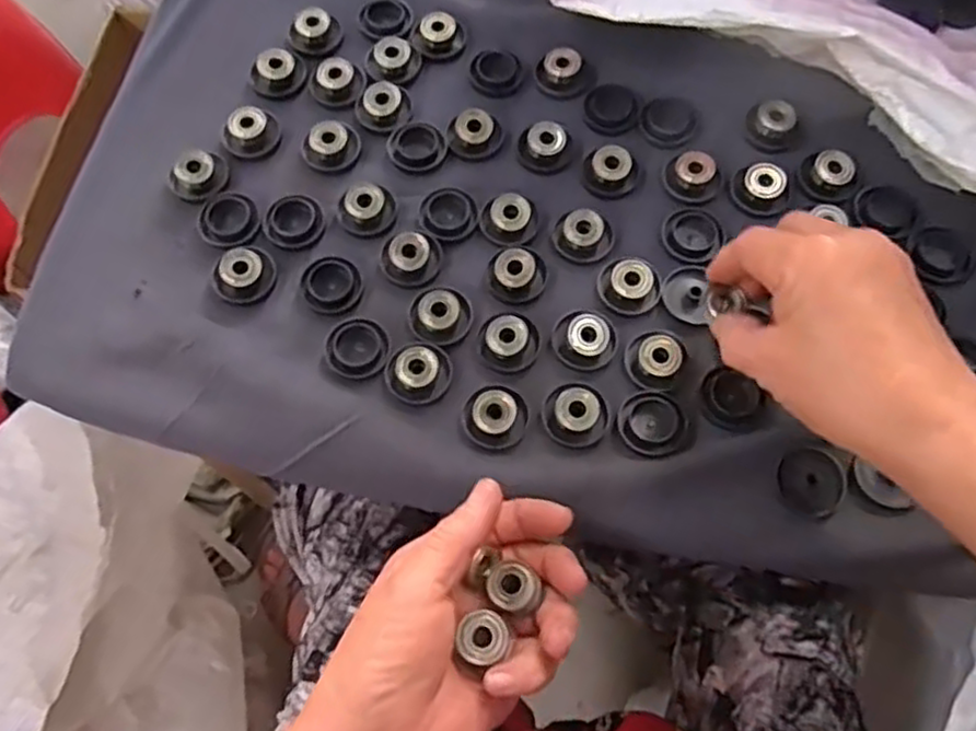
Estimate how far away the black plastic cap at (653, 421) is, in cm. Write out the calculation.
Edges: (617, 424), (688, 424)
Real size ≈ 3.6 cm
Apparent size = 688 - 617 = 71 px
Focal length ≈ 760 px
Depth = focal length · real size / apparent size = 760 · 3.6 / 71 = 38.5 cm
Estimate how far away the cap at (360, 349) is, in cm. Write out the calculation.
Edges: (325, 349), (388, 349)
Real size ≈ 3.2 cm
Apparent size = 388 - 325 = 63 px
Depth = focal length · real size / apparent size = 760 · 3.2 / 63 = 38.6 cm
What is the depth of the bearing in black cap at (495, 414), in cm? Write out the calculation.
Edges: (494, 386), (494, 450)
Real size ≈ 3.2 cm
Apparent size = 450 - 386 = 64 px
Depth = focal length · real size / apparent size = 760 · 3.2 / 64 = 38.0 cm
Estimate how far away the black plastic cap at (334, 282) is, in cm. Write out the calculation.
Edges: (301, 286), (361, 286)
Real size ≈ 3.3 cm
Apparent size = 361 - 301 = 60 px
Depth = focal length · real size / apparent size = 760 · 3.3 / 60 = 41.8 cm
